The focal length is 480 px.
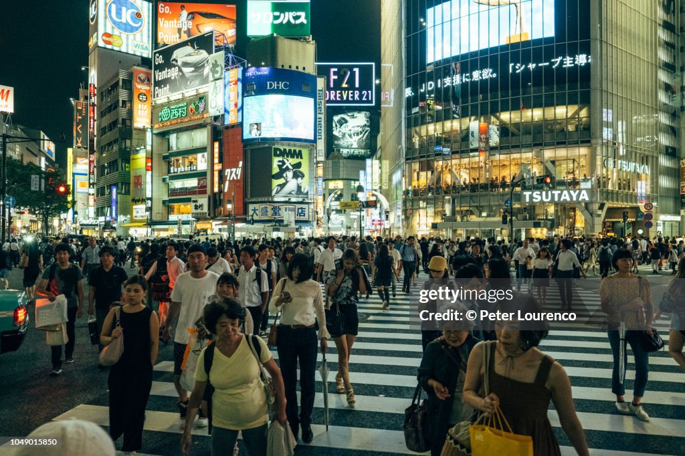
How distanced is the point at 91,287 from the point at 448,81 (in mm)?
53641

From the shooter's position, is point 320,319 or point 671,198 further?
point 671,198

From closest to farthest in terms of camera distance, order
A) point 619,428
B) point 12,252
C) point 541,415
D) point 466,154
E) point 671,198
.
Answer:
1. point 541,415
2. point 619,428
3. point 12,252
4. point 466,154
5. point 671,198

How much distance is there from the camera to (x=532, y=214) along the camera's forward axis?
4931 cm

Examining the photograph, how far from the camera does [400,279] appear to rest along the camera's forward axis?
22781mm

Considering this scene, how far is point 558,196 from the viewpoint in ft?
152

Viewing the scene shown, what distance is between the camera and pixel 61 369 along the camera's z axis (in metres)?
7.52

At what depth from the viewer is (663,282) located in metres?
19.9

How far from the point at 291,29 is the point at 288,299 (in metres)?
78.0

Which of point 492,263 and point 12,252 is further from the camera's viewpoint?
point 12,252

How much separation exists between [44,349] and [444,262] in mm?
7501

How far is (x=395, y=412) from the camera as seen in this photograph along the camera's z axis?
5.81 metres

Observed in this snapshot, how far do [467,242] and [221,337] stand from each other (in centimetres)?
1898

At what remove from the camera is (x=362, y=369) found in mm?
7738

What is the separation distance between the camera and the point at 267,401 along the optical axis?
3.52 m

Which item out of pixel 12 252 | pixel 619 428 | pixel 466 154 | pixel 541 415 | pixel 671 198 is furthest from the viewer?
pixel 671 198

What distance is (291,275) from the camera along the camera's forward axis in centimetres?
530

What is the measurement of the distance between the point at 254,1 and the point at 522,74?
45.6 metres

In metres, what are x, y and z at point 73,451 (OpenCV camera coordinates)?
(-0.81, 0.67, 1.46)

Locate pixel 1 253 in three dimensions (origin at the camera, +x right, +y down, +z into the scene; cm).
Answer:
(-950, 70, 1351)

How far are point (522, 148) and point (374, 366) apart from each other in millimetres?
47842

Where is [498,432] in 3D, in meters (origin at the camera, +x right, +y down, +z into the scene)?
(0.81, 1.06, 2.50)

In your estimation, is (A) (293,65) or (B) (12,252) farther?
(A) (293,65)
